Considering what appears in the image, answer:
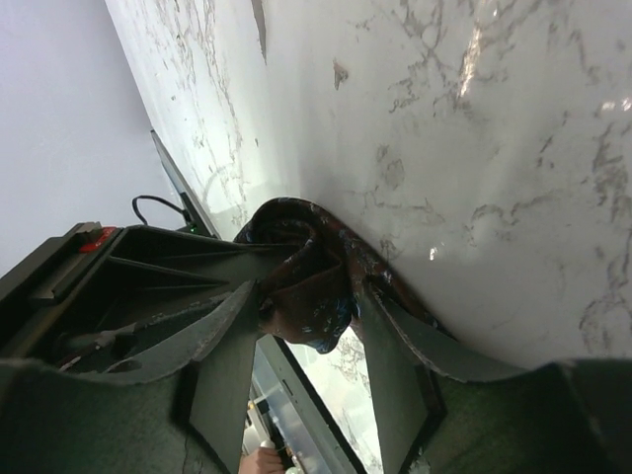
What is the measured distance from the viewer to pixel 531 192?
0.075 meters

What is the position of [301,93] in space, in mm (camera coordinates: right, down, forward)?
(-5, -53, 142)

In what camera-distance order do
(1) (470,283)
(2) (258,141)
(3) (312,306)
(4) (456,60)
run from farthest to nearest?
(2) (258,141)
(3) (312,306)
(1) (470,283)
(4) (456,60)

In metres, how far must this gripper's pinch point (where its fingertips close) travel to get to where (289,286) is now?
0.009

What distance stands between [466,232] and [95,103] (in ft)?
2.577

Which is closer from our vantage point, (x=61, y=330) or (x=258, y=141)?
(x=61, y=330)

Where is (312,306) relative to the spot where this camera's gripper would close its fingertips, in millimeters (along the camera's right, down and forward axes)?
(1, 7, 5)

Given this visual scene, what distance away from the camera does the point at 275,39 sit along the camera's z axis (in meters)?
0.144

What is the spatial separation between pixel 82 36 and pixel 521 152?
76.5 centimetres

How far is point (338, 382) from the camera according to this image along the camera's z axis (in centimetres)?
26.7

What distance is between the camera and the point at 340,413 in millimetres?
303

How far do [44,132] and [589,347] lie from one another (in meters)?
0.843

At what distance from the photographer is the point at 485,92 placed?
75mm

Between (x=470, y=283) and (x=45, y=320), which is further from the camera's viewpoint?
(x=45, y=320)

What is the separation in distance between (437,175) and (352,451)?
30.5 cm

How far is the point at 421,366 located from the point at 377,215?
0.066m

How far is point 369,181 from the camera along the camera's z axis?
125 millimetres

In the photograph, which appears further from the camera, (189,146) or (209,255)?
(189,146)

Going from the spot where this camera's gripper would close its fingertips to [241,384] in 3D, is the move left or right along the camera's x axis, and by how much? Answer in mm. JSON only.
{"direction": "left", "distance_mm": 19}

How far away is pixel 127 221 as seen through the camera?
0.878 meters

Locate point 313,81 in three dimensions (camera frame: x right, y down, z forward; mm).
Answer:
(0, -53, 131)

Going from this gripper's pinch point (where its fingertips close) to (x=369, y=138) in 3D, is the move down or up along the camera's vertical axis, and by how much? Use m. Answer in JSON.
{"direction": "up", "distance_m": 0.050}

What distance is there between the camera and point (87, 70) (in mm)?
661

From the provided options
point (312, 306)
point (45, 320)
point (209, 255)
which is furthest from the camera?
point (209, 255)

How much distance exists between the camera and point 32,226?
768 mm

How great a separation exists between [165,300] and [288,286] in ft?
0.160

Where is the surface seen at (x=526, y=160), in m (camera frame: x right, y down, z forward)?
(0.040, -0.015, 0.073)
